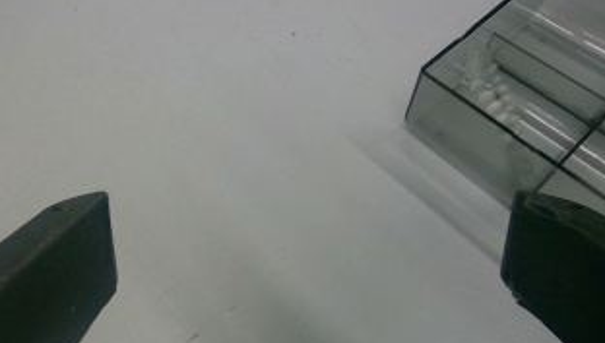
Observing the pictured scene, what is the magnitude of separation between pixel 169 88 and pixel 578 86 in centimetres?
20.9

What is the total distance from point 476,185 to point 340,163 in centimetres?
6.2

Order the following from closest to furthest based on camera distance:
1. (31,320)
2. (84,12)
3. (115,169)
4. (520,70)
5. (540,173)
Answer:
(31,320) < (540,173) < (115,169) < (520,70) < (84,12)

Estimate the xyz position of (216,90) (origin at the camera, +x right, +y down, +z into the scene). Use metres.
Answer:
(-0.046, -0.043, 0.223)

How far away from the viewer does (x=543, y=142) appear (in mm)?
204

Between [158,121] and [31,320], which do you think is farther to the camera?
[158,121]

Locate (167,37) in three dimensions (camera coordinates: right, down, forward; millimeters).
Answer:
(-78, -78, 241)

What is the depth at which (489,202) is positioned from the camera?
0.194 meters

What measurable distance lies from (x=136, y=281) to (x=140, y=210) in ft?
0.109

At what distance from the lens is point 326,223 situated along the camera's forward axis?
0.186 meters

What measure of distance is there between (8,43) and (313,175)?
0.198m

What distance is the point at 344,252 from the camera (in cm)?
18.0

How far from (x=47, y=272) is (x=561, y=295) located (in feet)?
0.298

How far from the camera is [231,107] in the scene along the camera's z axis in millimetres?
217

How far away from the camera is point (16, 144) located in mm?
202

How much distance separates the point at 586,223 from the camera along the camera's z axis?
79 millimetres

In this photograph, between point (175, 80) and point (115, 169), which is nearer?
point (115, 169)

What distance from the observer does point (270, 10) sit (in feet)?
0.833

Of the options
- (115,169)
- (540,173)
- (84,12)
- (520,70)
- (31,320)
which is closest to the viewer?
(31,320)

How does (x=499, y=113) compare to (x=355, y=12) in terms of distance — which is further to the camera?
(x=355, y=12)

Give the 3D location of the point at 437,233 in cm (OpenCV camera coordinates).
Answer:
(5.8, 2.7, 18.6)

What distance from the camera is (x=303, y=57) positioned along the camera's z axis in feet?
0.772

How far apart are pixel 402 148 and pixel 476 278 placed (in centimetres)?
6.7
